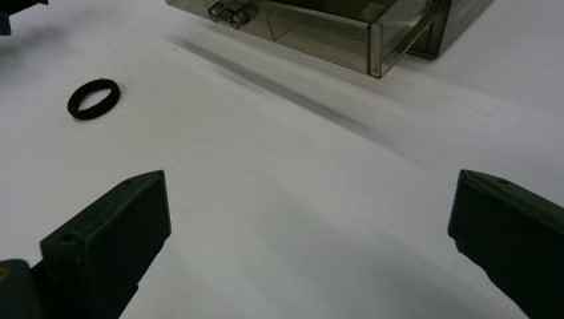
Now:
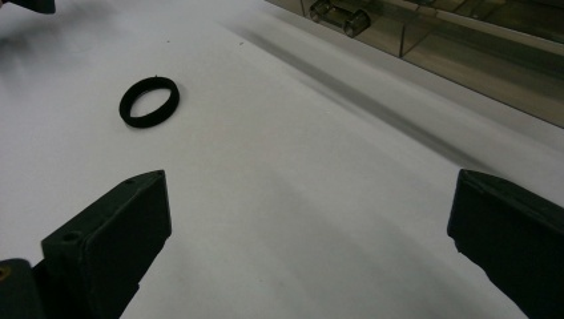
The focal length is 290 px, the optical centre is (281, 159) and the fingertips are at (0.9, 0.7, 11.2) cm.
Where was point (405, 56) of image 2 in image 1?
[278, 40]
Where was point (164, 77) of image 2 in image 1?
[107, 79]
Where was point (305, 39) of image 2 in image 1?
[225, 41]
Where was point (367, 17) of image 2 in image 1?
[246, 13]
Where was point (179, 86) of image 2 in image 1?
[120, 85]
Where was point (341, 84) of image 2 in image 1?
[248, 71]
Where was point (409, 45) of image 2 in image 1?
[280, 32]
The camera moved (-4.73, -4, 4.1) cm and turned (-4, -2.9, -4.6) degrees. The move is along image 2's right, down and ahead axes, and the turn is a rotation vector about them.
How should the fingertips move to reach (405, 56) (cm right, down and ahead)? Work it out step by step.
Match in image 1: (278, 40)
Lens distortion: small
With the camera's turn undone = (278, 40) rotated by (4, 2.9, 4.6) degrees = (304, 16)
Parallax in x = 304 - 405 = -101 px
Pixels from centre = 304 - 281 = 23 px
Depth = (focal length * move right - pixels from centre * move ahead) / parallax = (290 * (-4.73) - 23 * 4.1) / (-101) = (-1371.7 - 94.3) / (-101) = -1466 / (-101) = 14.5 cm
Right of the camera = (x - centre x) * depth / focal length = (405 - 281) * 14.5 / 290 = 6.2 cm
Down from the camera = (y - centre y) * depth / focal length = (56 - 159) * 14.5 / 290 = -5.2 cm
Offset = (right, down, depth) - fingertips = (6.2, -5.2, 14.5) - (0.9, 0.7, 11.2) = (5.3, -5.9, 3.3) cm
Between the fingers? no
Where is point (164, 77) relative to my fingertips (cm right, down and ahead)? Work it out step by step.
Match in image 1: (107, 79)
Lens distortion: small
With the camera's turn undone = (107, 79) rotated by (4, 2.9, 4.6) degrees = (130, 46)
Parallax in x = 130 - 164 = -34 px
Pixels from centre = 130 - 281 = -151 px
Depth = (focal length * move right - pixels from centre * move ahead) / parallax = (290 * (-4.73) - (-151) * 4.1) / (-34) = (-1371.7 - (-619.1)) / (-34) = -752.6 / (-34) = 22.1 cm
Right of the camera = (x - centre x) * depth / focal length = (164 - 281) * 22.1 / 290 = -8.9 cm
Down from the camera = (y - centre y) * depth / focal length = (77 - 159) * 22.1 / 290 = -6.2 cm
Offset = (right, down, depth) - fingertips = (-8.9, -6.2, 22.1) - (0.9, 0.7, 11.2) = (-9.8, -6.9, 10.9) cm
Between the fingers? no
